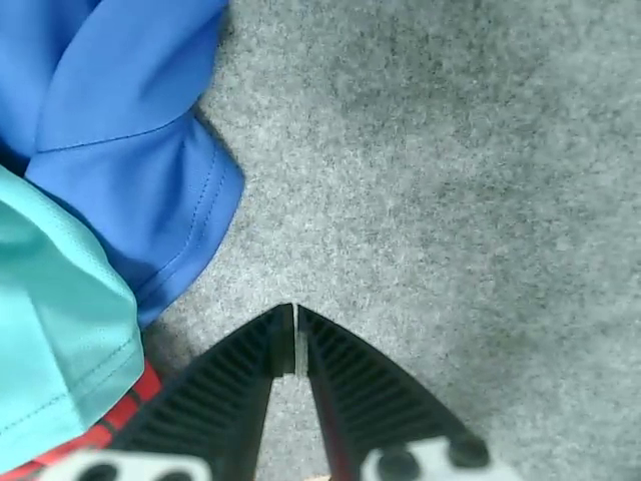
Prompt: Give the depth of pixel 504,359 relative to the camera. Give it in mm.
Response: Somewhere near 235 mm.

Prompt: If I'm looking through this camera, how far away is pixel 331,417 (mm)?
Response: The camera is 89 mm from pixel 331,417.

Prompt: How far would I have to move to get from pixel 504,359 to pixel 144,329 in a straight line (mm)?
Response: Roughly 182 mm.

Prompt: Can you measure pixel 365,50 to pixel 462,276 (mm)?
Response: It's about 112 mm.

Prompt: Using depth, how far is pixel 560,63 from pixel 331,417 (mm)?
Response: About 172 mm apart.

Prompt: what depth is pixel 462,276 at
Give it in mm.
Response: 218 mm or so.

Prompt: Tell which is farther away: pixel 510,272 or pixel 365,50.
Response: Pixel 510,272 is deeper.

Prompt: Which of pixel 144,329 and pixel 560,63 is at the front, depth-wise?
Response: Pixel 560,63, I think.

